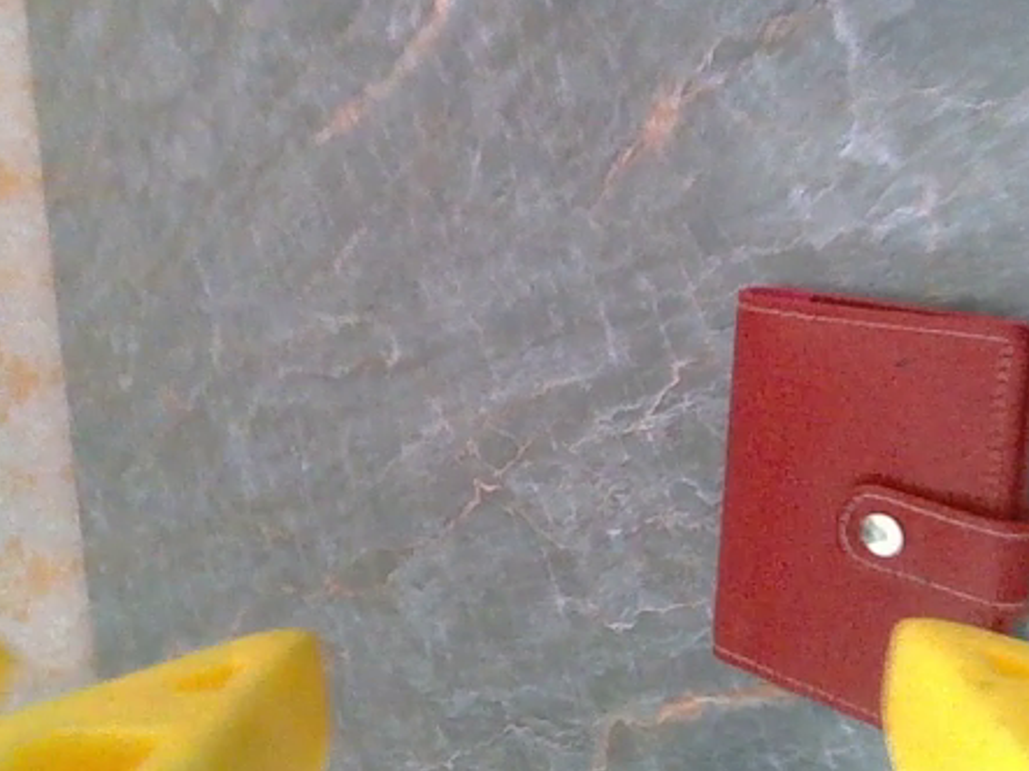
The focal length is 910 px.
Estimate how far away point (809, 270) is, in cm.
24.0
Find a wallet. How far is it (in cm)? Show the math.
Location: (881, 416)
Opposite edges: (867, 720), (898, 305)
Span in the image = √((898 − 867)² + (720 − 305)²) = 416 px
Real span ≈ 10.4 cm
Depth = focal length × real span ÷ span in the image = 910 × 10.4 ÷ 416 = 22.8 cm
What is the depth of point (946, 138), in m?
0.213
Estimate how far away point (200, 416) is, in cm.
49.0
